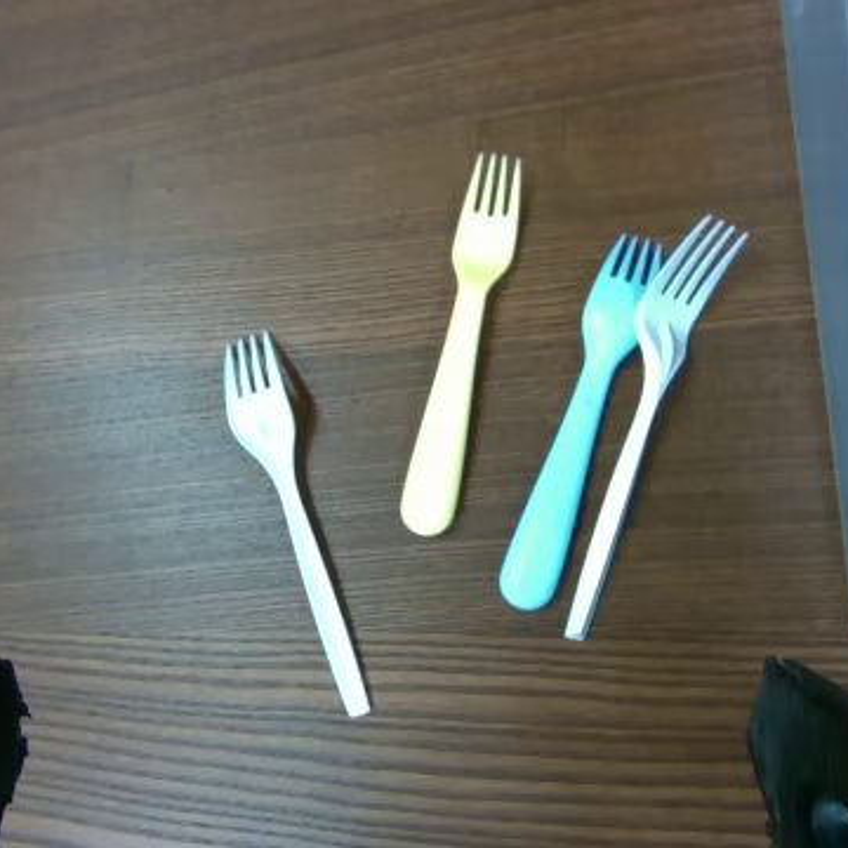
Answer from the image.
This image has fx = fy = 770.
Should a planner that only sees the left half of the picture be able to grasp the thin white fork at (260, 415)? Answer: yes
If the thin white fork at (260, 415) were knocked directly away from the yellow plastic fork at (491, 210), would it slide toward the right or left edge of the picture? Answer: left
If the gripper's lateral error is its position minus the blue fork at (547, 521)'s, with rightward positive in the camera view, is that error positive or negative? Answer: negative
